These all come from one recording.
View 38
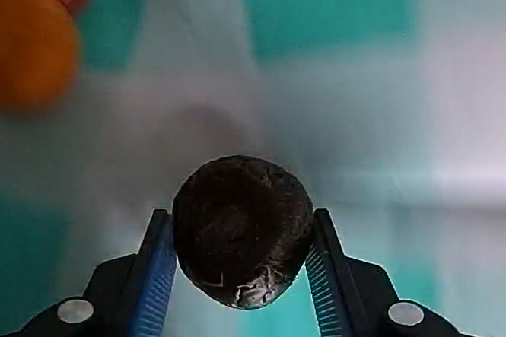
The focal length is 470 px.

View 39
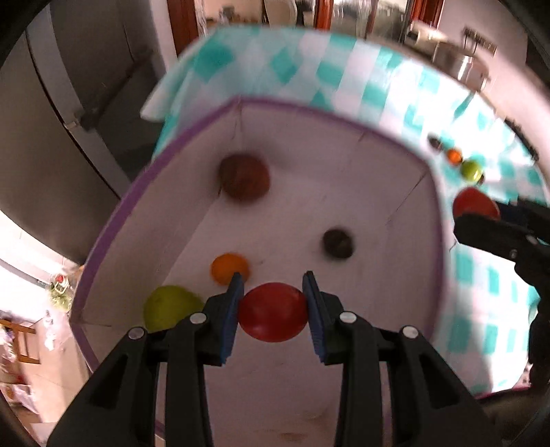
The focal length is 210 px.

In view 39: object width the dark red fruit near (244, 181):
6.5 cm
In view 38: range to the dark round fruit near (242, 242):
10.5 cm
